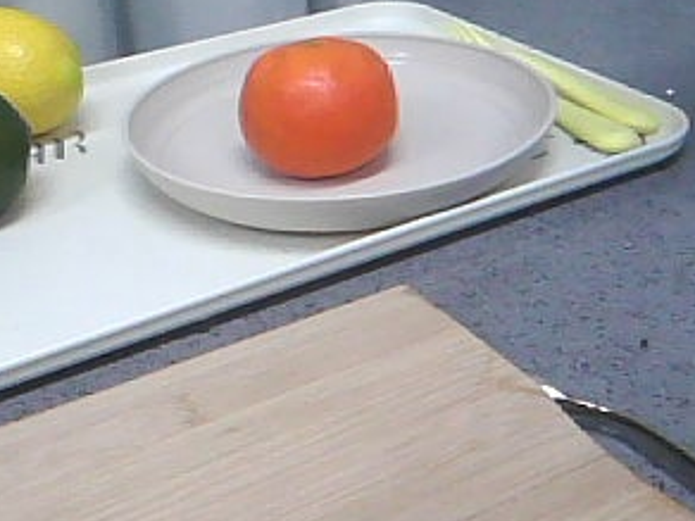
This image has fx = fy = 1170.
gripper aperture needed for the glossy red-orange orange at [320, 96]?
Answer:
6.6 centimeters.
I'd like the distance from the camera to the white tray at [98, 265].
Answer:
47.0 centimeters.
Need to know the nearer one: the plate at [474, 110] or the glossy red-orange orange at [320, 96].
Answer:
The glossy red-orange orange.
